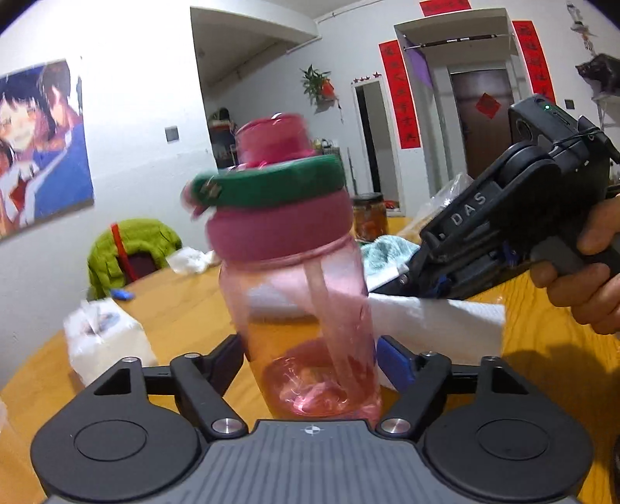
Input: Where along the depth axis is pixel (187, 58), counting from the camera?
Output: 143.3 cm or so.
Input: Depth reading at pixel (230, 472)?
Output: It's 4.6 cm away.
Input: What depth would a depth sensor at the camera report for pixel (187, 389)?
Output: Roughly 7.6 cm.
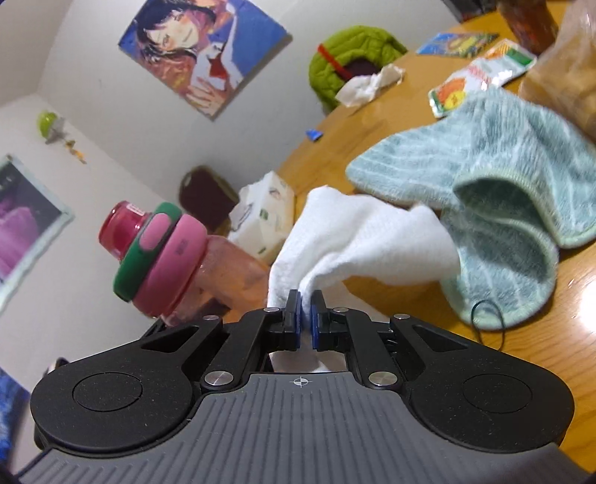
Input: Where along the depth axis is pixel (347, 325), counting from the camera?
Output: 8.6 cm or so.
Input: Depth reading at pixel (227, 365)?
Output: It's 6.2 cm away.
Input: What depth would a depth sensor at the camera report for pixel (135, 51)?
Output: Roughly 120.6 cm.
